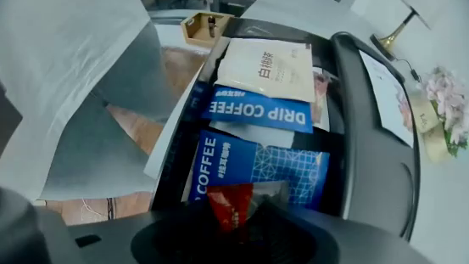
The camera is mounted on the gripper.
Question: Check the length of the blue drip coffee packet at (260,110). In cm, please. Roughly is fine.
Answer: 10

Question: Of the two, the white packet at (265,70) and the small red packet at (231,204), which one is farther back?
Answer: white packet

Question: So how far away from us is the blue drip coffee packet at (260,110) in this picture? In cm, please. Roughly is fine.
Answer: 11

